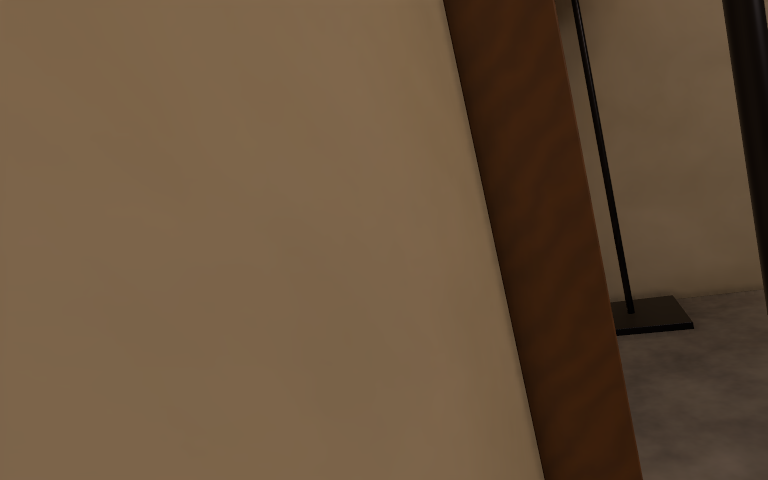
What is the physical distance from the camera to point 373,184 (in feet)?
0.708

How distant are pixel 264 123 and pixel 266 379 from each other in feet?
0.243

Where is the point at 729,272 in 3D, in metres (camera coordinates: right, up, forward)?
(1.562, -0.147, 2.155)

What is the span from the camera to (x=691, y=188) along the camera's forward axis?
7.024 feet

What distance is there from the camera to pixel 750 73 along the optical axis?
41.6 cm

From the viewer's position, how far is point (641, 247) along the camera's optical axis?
2.256 metres

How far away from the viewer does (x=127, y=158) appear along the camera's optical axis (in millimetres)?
96

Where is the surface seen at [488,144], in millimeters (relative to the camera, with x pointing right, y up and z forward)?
(106, 97, 485)

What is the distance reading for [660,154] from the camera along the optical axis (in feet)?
7.073

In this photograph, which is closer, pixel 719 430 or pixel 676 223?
pixel 719 430

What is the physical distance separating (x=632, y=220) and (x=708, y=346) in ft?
2.290

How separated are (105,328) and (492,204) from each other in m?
0.444

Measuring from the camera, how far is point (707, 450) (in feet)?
4.000

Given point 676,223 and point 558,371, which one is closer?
point 558,371

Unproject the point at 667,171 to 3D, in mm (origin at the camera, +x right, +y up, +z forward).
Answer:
(1285, 310, 2160)

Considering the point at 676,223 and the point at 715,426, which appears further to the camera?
the point at 676,223

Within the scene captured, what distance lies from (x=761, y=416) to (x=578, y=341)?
1.214 meters

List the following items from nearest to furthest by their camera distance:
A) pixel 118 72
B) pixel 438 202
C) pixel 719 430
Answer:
pixel 118 72 → pixel 438 202 → pixel 719 430

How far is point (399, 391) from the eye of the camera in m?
0.202

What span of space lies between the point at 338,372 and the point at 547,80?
39.6 cm

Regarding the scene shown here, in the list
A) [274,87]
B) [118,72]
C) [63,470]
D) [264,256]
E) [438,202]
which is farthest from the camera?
[438,202]

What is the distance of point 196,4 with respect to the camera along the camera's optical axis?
4.87 inches

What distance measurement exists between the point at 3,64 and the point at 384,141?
6.91 inches
